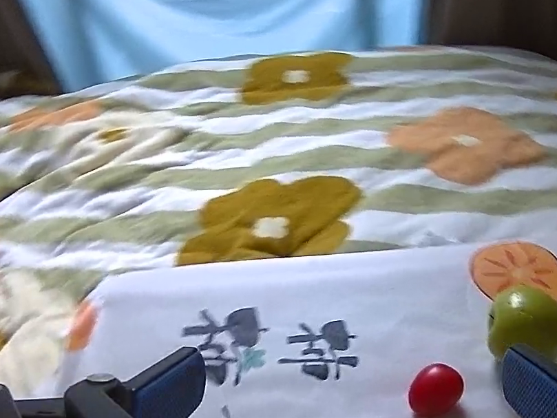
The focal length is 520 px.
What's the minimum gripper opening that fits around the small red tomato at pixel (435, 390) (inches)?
1.4 inches

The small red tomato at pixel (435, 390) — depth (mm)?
294 millimetres

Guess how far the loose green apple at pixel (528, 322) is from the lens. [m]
0.304 metres

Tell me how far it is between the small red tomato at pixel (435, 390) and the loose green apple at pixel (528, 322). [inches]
2.8 inches

